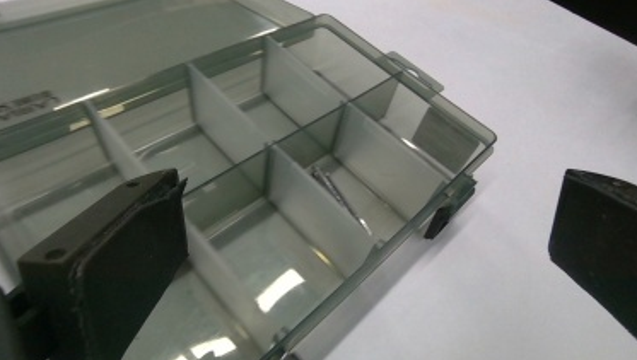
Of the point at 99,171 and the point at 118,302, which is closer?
the point at 118,302

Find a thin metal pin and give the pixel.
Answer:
(342,198)

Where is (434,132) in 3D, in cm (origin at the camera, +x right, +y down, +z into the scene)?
(6.8, -2.8, 21.5)

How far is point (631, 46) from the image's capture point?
0.36 meters

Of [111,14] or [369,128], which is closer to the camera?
[369,128]

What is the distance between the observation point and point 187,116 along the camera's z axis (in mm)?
214

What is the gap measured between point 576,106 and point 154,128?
1.023ft

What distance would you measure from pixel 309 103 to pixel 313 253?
83 mm

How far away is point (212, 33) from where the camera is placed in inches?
10.47

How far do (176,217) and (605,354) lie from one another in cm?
20.3

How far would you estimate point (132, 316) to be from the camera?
71 mm

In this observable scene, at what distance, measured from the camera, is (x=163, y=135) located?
0.671 feet

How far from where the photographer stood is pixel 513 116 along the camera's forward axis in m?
0.27

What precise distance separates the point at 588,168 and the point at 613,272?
0.716 feet

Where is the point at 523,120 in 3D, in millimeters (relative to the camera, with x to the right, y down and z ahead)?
(153, -45, 270)

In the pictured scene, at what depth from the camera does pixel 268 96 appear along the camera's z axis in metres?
0.23

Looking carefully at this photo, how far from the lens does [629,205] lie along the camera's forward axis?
70mm

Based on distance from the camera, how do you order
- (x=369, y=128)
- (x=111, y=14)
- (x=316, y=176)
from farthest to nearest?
1. (x=111, y=14)
2. (x=316, y=176)
3. (x=369, y=128)
